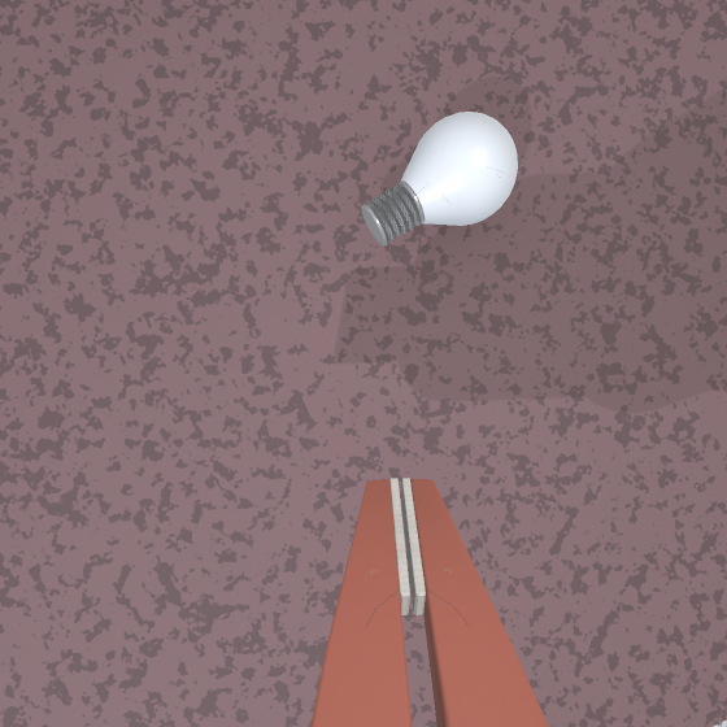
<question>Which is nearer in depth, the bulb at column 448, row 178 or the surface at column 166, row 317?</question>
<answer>bulb at column 448, row 178</answer>
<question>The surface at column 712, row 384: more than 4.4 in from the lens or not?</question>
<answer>Yes.</answer>
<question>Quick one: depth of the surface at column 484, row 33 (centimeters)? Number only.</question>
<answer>15.3</answer>
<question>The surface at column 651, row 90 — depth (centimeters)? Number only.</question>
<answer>15.5</answer>
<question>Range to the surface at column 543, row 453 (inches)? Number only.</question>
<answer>6.0</answer>
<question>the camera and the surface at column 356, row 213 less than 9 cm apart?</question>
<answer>No.</answer>
